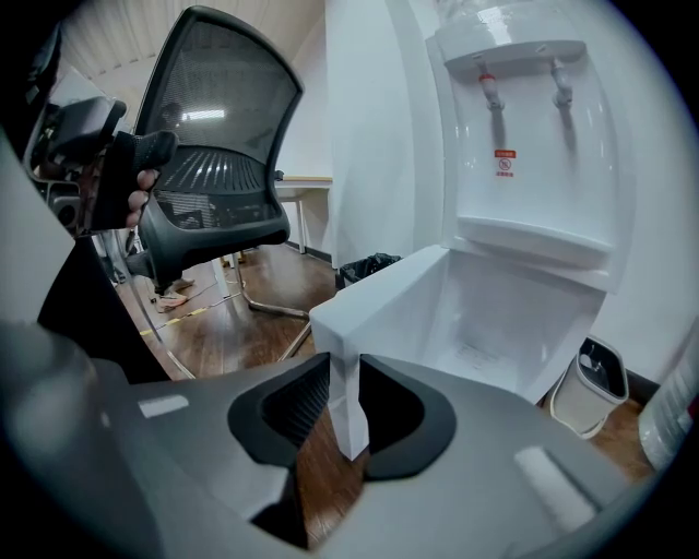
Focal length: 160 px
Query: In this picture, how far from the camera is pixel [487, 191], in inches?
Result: ~7.9 in
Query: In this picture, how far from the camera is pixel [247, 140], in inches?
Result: ~14.1 in
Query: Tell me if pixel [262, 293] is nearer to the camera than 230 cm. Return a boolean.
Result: true
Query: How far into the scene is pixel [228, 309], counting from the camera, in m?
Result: ~0.780 m
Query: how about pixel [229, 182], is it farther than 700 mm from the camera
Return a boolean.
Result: false
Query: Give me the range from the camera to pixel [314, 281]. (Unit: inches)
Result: ~46.3 in
